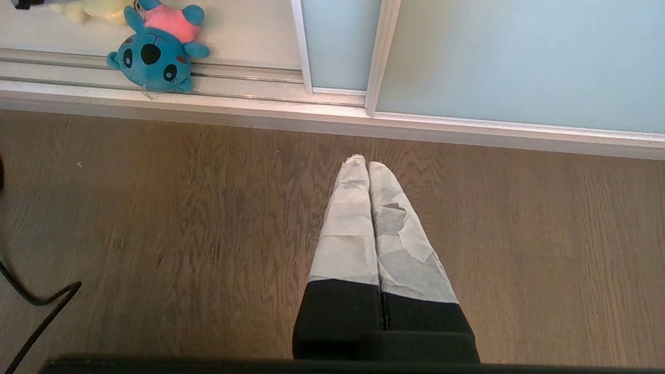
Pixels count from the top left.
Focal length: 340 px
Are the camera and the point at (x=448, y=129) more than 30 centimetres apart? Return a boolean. True
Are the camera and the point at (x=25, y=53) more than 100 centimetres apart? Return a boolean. False
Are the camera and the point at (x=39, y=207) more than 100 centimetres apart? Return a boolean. False
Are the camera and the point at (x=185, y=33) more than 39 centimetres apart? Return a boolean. True
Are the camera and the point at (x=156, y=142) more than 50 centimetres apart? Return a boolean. True
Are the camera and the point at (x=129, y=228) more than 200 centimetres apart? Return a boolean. False
